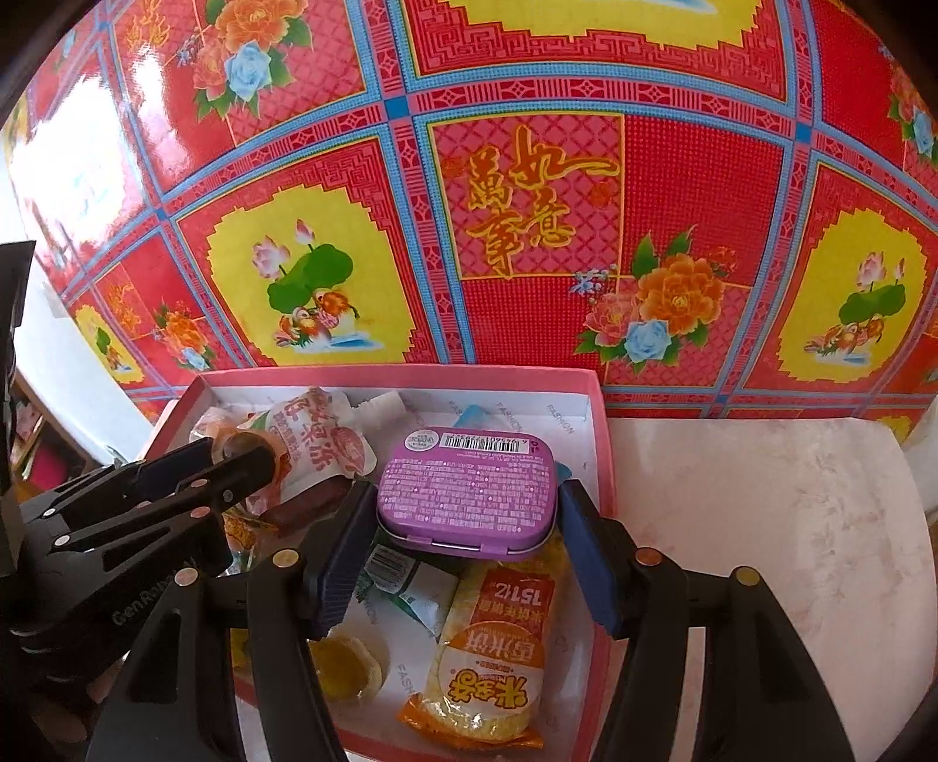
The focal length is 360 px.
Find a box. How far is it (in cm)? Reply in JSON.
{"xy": [555, 405], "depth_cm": 17.9}
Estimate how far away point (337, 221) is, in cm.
12.8
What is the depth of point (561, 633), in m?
0.112
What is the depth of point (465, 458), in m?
0.116
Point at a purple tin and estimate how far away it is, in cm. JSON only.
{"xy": [470, 493], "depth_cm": 10.8}
